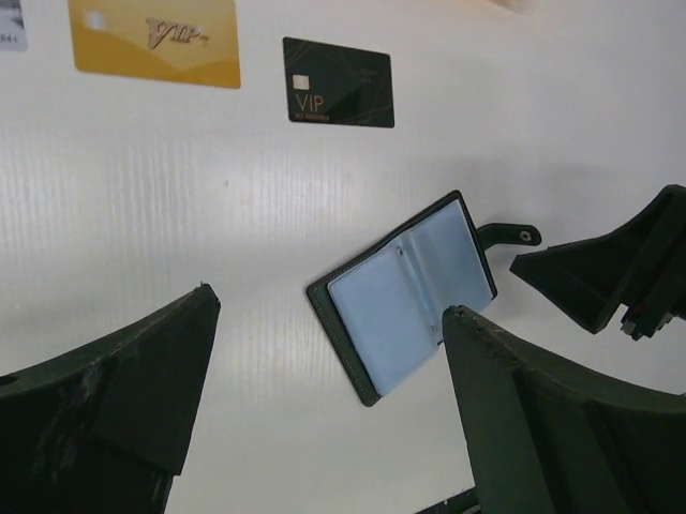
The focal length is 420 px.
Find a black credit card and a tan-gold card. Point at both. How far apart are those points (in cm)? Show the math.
Black credit card: at (337, 85), depth ≈ 28.6 cm
Tan-gold card: at (161, 40), depth ≈ 23.0 cm
Offset in the image plane ≈ 9.6 cm
Depth offset = 28.6 − 23.0 = 5.6 cm
Distance = √(offset in the image plane² + depth offset²) = √(9.6² + 5.6²) = 11.1 cm
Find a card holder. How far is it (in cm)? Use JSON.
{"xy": [379, 305], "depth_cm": 30.5}
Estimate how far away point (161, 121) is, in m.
0.23
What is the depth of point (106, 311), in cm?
22.2
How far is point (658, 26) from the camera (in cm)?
50.8
